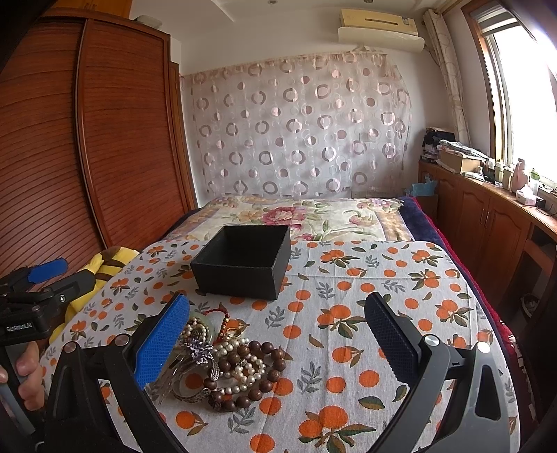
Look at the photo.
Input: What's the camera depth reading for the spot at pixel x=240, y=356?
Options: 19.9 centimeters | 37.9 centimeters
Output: 19.9 centimeters
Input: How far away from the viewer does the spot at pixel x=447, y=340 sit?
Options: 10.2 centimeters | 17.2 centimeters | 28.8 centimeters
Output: 17.2 centimeters
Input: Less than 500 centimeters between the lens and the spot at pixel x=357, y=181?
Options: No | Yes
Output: Yes
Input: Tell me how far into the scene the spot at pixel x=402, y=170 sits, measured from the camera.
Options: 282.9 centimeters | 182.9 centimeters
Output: 182.9 centimeters
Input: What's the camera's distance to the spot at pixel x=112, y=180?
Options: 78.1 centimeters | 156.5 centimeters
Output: 78.1 centimeters
